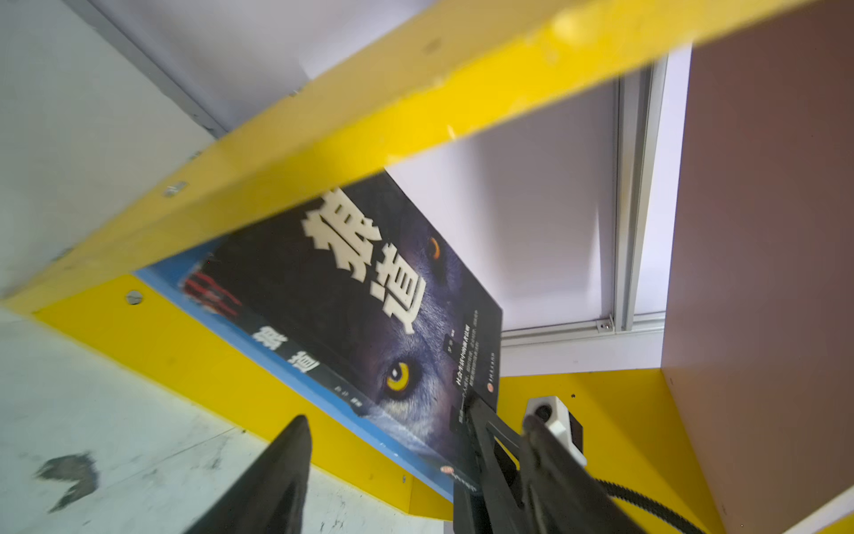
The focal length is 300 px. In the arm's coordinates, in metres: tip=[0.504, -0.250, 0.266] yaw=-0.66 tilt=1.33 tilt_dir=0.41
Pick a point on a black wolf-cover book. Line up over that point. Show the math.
Black wolf-cover book: at (342, 281)
Going straight down, the gripper lands at: (67, 451)
Gap right in the image: about 0.015 m
Gap up in the image: about 0.072 m
Image right, in the arm's axes = (cos(yaw), sin(yaw)) = (cos(-0.66), sin(-0.66)) = (0.790, -0.613)
Image up, in the arm's axes = (-sin(yaw), cos(yaw)) = (0.613, 0.790)
Move = gap right * image right + gap up * image up = 0.015 * (0.790, -0.613) + 0.072 * (0.613, 0.790) = (0.056, 0.048) m
Target = tip + move = (0.504, -0.250) + (0.056, 0.048) = (0.560, -0.202) m
Distance to move = sqrt(0.056^2 + 0.048^2) = 0.074 m
Lined up to begin with (within 0.02 m)? 0.074 >= 0.02, so no
